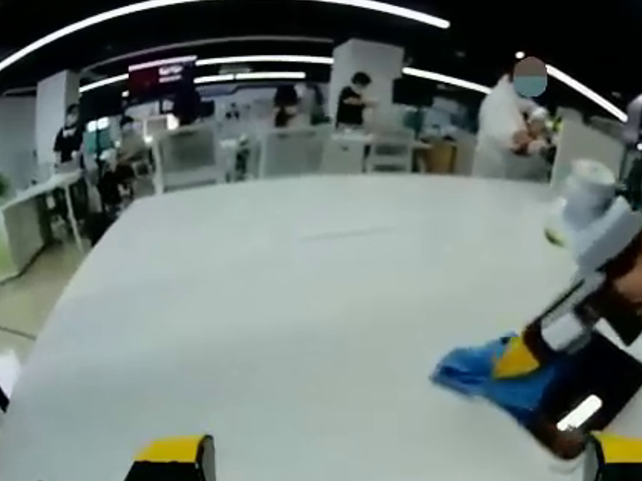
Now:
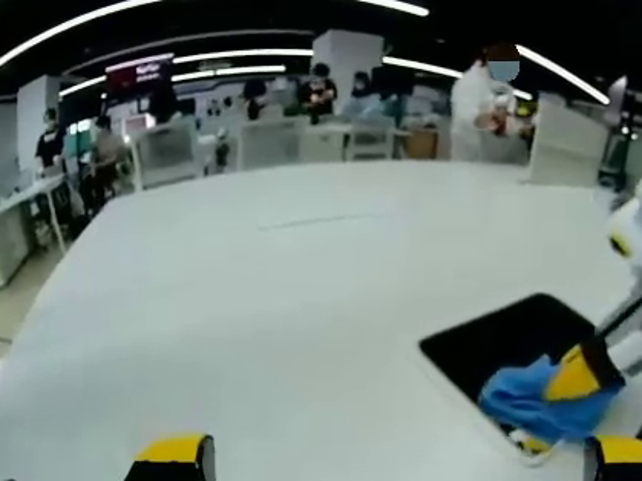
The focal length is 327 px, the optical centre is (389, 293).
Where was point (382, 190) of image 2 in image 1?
[408, 204]
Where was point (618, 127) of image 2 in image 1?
[634, 144]
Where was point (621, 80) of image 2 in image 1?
[639, 97]
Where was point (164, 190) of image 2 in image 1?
[185, 194]
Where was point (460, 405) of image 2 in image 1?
[494, 416]
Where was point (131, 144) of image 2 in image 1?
[152, 144]
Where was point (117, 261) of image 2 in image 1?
[145, 262]
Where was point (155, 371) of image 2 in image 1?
[194, 376]
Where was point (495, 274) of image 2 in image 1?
[521, 293]
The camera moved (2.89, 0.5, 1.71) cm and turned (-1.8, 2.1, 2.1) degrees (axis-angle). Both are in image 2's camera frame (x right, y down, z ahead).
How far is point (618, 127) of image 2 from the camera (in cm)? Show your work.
Same point in image 1: (634, 144)
Lens distortion: too large to triangulate
Depth ≈ 163.1 cm
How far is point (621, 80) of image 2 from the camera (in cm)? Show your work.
Same point in image 1: (639, 97)
Lens distortion: too large to triangulate
Depth ≈ 140.9 cm
